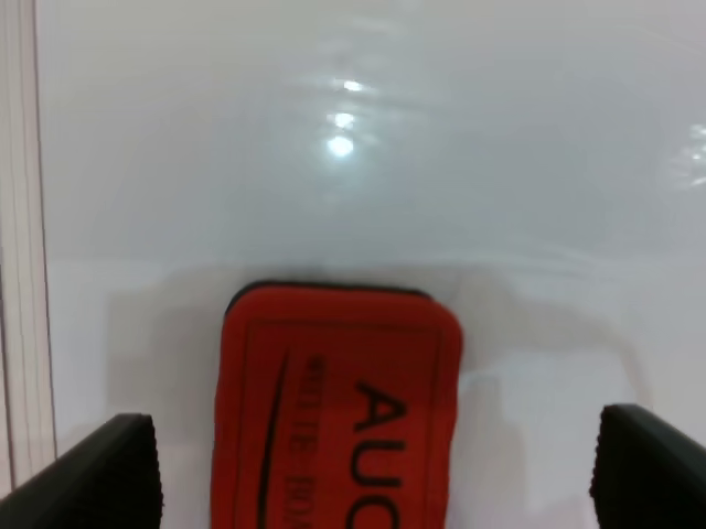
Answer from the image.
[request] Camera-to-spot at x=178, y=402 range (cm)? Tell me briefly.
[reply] 17.0 centimetres or so.
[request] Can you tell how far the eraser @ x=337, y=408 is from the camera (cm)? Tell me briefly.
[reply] Looks like 15.1 centimetres.
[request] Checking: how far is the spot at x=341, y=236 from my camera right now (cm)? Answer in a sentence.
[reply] The camera is 17.2 centimetres from the spot at x=341, y=236.
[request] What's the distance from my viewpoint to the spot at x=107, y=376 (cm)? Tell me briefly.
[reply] 16.7 centimetres from the camera.
